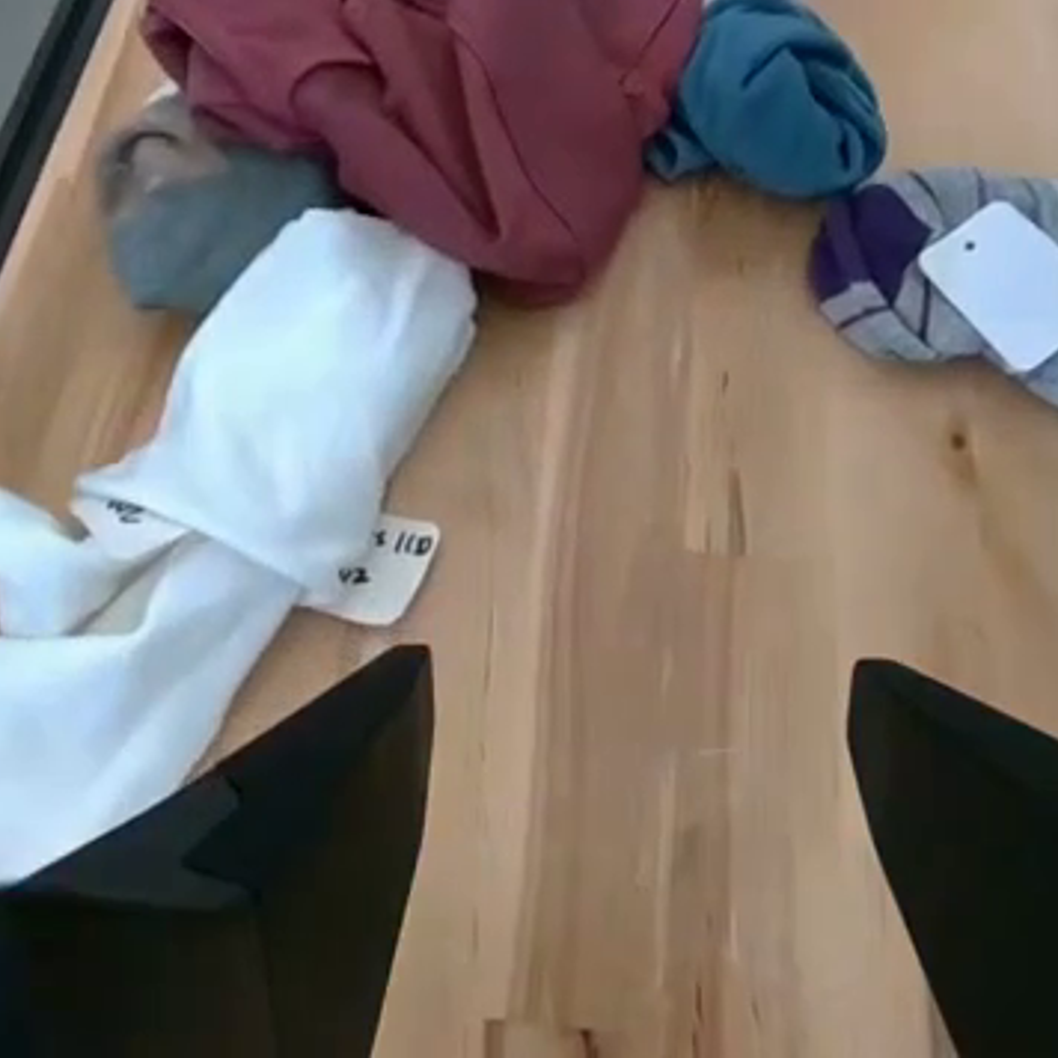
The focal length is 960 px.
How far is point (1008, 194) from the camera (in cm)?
30.1
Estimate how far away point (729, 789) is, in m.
0.253
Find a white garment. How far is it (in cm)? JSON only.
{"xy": [72, 705], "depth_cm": 23.2}
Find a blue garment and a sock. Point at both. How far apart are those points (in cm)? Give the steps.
Blue garment: at (774, 111), depth ~ 30.1 cm
Sock: at (206, 197), depth ~ 28.1 cm
Gap in the image plane ~ 17.4 cm
Depth gap = 30.1 - 28.1 = 2.0 cm
Total distance = sqrt(gap in the image plane**2 + depth gap**2) = sqrt(17.4**2 + 2.0**2) = 17.5 cm
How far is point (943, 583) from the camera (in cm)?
27.8
